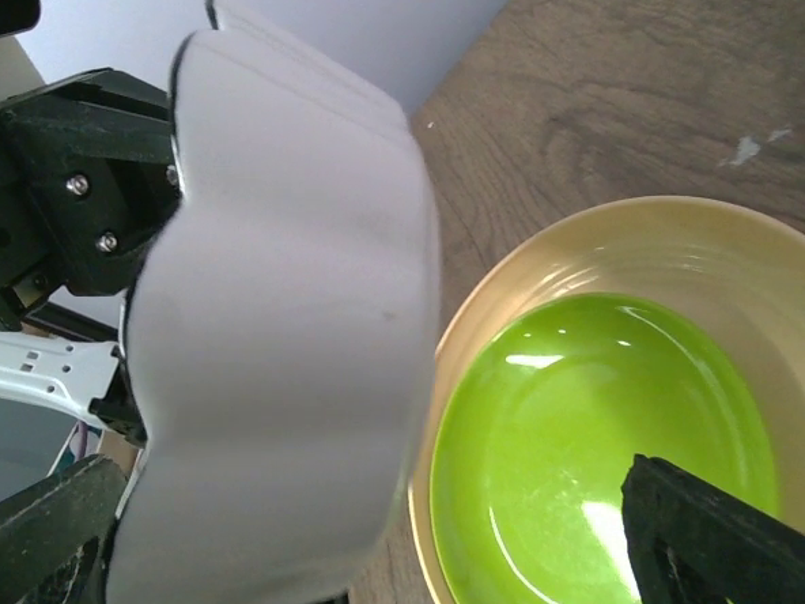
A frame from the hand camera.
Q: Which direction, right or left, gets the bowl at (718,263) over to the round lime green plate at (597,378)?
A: Left
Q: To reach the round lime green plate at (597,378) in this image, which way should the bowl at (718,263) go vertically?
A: Down
